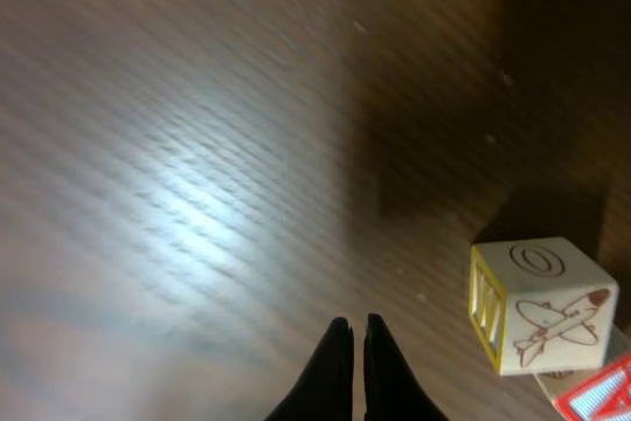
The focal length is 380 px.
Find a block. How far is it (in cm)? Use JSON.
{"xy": [545, 294], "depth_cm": 10.0}
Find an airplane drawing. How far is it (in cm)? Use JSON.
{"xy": [560, 323], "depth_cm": 10.3}
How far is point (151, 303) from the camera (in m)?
0.133
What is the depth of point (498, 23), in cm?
10.4
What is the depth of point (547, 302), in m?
0.101
